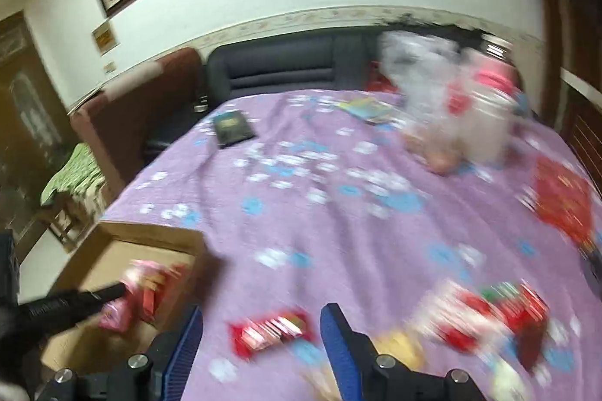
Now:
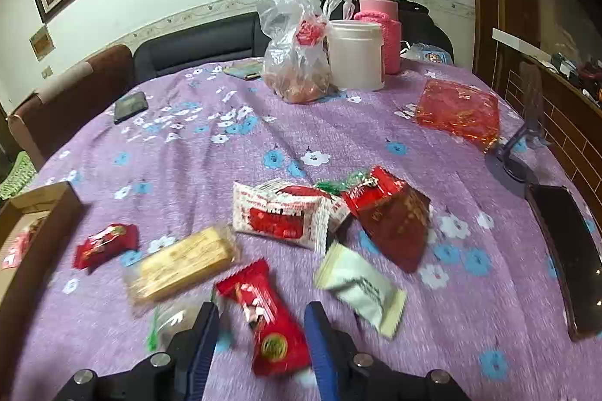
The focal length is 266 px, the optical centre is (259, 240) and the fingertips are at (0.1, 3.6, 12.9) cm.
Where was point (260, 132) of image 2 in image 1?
[420, 213]
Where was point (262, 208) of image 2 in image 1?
[460, 329]
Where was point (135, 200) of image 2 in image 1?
[296, 276]
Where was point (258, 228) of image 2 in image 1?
[448, 342]
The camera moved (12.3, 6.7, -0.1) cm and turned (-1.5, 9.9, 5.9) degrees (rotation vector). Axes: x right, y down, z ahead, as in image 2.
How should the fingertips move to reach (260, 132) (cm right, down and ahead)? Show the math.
Same point in image 1: (420, 213)
Lens distortion: too large to triangulate
Depth by eye ≈ 25.9 cm
Right of the camera ≈ 0.0 cm
Down from the camera ≈ -11.2 cm
Offset = (right, down, depth) - fingertips = (0.0, -11.2, 25.9) - (0.1, 3.6, 12.9) = (-0.1, -14.8, 13.0) cm
Would closing now pinch that exact spot? no
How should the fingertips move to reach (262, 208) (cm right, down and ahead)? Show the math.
Same point in image 1: (460, 329)
Lens distortion: too large to triangulate
Depth by eye ≈ 17.2 cm
Right of the camera = (x - centre x) * depth / focal length = (262 - 259) * 17.2 / 266 = 0.2 cm
Down from the camera = (y - centre y) * depth / focal length = (208 - 240) * 17.2 / 266 = -2.1 cm
Offset = (right, down, depth) - fingertips = (0.2, -2.1, 17.2) - (0.1, 3.6, 12.9) = (0.1, -5.7, 4.3) cm
Would closing now pinch that exact spot? no
